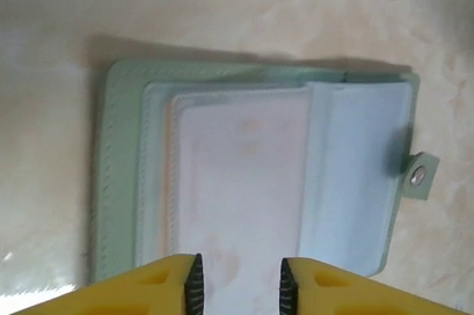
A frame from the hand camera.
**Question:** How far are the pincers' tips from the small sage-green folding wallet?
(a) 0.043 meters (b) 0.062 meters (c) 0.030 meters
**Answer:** b

